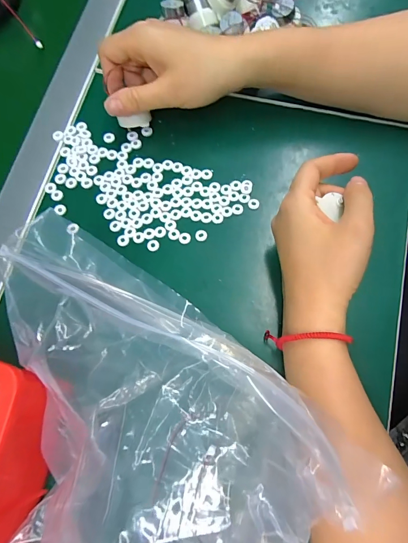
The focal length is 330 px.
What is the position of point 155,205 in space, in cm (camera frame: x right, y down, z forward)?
(-4.3, -6.1, 32.6)

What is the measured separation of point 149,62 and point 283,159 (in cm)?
14.6

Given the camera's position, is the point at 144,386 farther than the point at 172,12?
No

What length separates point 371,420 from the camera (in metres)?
0.191

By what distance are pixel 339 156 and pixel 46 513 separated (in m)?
0.336

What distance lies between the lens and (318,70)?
295 millimetres

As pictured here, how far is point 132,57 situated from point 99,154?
9.2cm

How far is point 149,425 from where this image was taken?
0.247m

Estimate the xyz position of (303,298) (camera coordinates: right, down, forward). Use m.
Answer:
(0.071, 0.020, 0.221)

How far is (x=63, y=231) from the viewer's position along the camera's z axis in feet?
0.753

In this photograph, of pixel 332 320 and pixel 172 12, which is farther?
pixel 172 12

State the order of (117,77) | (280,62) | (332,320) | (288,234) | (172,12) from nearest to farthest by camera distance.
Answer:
(332,320), (288,234), (280,62), (117,77), (172,12)

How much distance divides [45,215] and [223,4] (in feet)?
0.974

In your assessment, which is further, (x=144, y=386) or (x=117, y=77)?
(x=117, y=77)

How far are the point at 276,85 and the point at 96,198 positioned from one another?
0.204m

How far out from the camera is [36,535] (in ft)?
0.723

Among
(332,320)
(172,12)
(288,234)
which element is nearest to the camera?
(332,320)

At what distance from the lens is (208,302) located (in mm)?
288

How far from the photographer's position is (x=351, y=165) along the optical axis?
0.857ft

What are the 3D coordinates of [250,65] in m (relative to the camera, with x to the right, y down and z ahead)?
(0.044, -0.178, 0.296)

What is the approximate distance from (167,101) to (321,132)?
0.157 m

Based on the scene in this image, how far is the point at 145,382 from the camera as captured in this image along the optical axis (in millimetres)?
244

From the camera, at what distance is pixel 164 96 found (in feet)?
1.021
